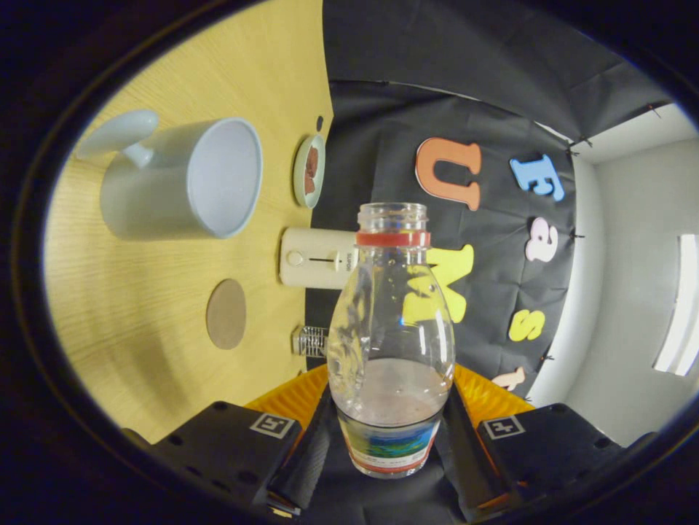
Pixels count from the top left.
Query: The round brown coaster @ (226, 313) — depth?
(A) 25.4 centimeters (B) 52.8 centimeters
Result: A
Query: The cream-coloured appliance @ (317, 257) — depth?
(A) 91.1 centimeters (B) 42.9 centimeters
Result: B
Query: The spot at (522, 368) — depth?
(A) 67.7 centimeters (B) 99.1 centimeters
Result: B
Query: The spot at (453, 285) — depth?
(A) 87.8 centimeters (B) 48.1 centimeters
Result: A
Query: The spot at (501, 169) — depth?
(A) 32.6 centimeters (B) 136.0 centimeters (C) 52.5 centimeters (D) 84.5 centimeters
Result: D
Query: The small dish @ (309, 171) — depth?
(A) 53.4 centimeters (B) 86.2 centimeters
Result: A
